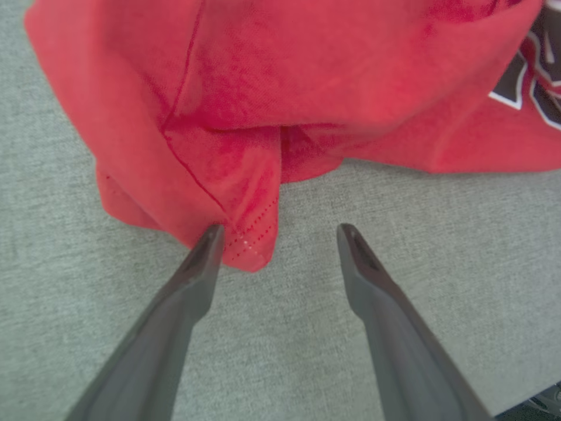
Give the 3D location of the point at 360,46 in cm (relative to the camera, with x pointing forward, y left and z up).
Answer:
(6.7, -1.9, 3.9)

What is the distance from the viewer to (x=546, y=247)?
13.7cm

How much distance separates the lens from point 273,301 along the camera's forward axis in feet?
0.353

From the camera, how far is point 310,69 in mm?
70

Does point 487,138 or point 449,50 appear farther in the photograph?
point 487,138

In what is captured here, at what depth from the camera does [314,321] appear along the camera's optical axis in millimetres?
110

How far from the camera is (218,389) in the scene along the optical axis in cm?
10.2

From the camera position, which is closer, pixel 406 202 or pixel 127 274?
pixel 127 274

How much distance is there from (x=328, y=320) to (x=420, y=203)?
0.063 meters

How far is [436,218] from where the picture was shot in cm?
12.4

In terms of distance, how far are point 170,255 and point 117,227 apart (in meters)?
0.021

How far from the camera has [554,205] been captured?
140 millimetres

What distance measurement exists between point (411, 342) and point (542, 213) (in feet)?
0.421

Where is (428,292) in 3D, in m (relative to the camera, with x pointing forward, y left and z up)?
(0.121, -0.062, -0.034)

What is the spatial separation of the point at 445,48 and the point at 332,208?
0.208 feet

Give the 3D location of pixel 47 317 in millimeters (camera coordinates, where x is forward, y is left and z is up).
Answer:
(93, 78, -36)

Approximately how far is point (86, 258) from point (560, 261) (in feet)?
0.686

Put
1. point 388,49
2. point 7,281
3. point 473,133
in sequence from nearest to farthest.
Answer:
point 388,49, point 7,281, point 473,133

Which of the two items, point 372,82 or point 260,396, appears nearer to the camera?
point 372,82

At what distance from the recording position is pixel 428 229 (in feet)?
0.404

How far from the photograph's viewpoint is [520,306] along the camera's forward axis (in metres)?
0.130

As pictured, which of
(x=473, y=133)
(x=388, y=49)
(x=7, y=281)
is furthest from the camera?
(x=473, y=133)

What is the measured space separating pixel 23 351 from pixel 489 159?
0.189 m
